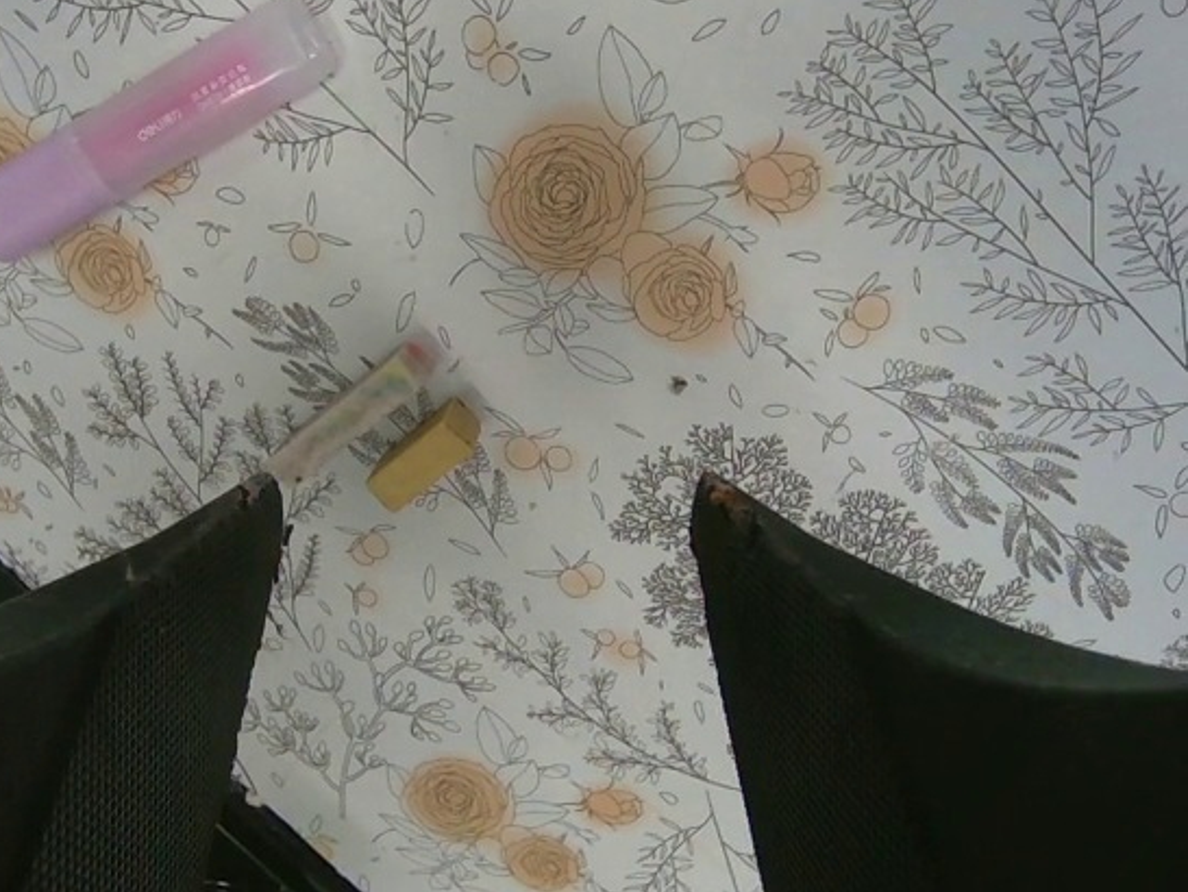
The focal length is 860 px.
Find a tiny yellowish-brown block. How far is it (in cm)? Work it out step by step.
Pixel: (440, 447)
Endpoints: (378, 496), (475, 416)
Size in the image = sqrt((475 - 378)^2 + (496 - 416)^2) = 126 px
Actual size ≈ 3.7 cm
Distance = focal length * actual size / size in the image = 860 * 3.7 / 126 = 25.3 cm
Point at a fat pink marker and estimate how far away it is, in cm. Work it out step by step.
Pixel: (266, 57)
Endpoints: (124, 93), (168, 168)
Size in the image = sqrt((168 - 124)^2 + (168 - 93)^2) = 87 px
Actual size ≈ 2.2 cm
Distance = focal length * actual size / size in the image = 860 * 2.2 / 87 = 21.7 cm
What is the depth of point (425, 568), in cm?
28.1
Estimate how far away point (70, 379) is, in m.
0.275
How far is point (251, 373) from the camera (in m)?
0.265
